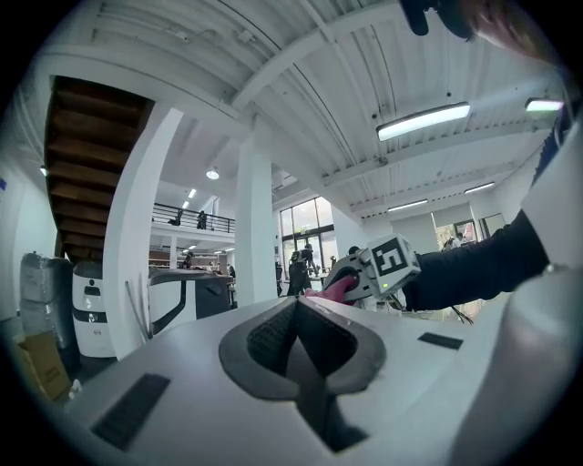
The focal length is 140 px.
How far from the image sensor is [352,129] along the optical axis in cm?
144.7

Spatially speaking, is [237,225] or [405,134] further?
[405,134]

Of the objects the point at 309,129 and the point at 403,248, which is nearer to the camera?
the point at 403,248

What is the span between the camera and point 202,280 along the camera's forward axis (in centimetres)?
94.8

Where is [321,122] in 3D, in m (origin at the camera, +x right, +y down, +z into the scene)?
(0.305, -1.247, 1.358)

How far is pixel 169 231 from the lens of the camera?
4.37 metres

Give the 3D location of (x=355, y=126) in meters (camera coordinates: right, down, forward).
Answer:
(0.748, -1.273, 1.384)

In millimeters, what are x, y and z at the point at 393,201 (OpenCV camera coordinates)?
(2704, -757, 3299)

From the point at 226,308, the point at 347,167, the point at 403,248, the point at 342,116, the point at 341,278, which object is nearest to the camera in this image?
the point at 403,248

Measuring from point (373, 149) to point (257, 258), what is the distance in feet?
7.26

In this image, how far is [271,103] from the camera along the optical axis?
1090 mm

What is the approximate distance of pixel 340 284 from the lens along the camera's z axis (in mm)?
261

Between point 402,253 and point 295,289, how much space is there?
2121mm

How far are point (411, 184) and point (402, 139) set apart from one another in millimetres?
1838

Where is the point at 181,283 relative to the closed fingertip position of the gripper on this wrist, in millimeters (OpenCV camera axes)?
(-865, 361, 720)

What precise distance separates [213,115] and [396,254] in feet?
4.98

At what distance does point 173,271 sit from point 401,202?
4629 mm

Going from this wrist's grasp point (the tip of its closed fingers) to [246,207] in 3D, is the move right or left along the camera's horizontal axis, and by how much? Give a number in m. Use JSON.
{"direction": "left", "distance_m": 0.372}

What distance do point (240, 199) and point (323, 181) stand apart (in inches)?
71.38

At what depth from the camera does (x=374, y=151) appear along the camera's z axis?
180.4 centimetres

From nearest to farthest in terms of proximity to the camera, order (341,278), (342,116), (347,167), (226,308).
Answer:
(341,278)
(226,308)
(342,116)
(347,167)

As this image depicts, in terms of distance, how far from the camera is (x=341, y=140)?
161.5 centimetres

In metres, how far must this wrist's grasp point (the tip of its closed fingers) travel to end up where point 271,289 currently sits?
0.93

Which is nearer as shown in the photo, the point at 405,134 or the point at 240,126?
the point at 240,126

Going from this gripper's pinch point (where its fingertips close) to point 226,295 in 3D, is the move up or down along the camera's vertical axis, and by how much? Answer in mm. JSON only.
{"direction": "down", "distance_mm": 531}

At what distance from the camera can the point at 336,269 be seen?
0.29 meters

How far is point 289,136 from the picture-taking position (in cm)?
155.2
